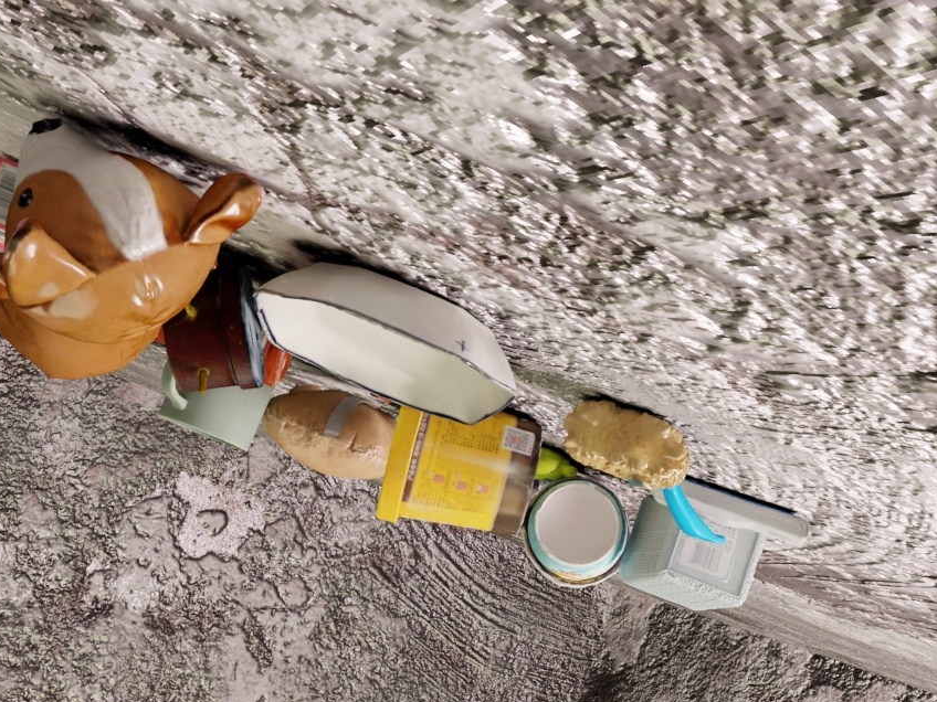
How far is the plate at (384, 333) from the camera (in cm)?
64.6
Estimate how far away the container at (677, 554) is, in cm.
88.5
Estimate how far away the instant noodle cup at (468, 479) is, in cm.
82.1
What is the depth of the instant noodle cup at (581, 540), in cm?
95.8
